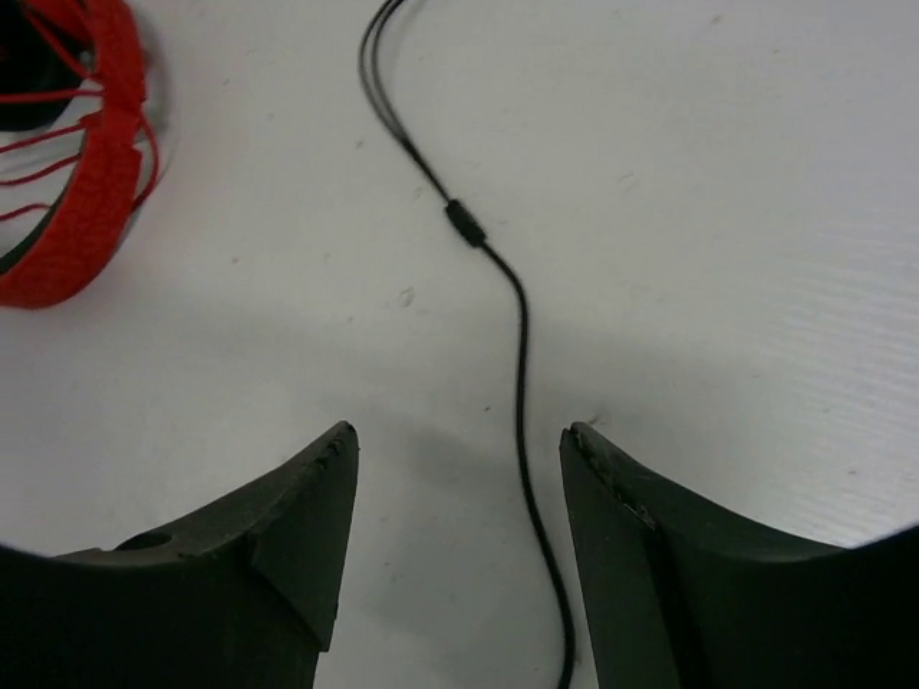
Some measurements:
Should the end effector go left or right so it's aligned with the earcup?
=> Left.
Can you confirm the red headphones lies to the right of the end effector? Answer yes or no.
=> No.
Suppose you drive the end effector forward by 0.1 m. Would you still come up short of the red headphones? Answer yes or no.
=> Yes.
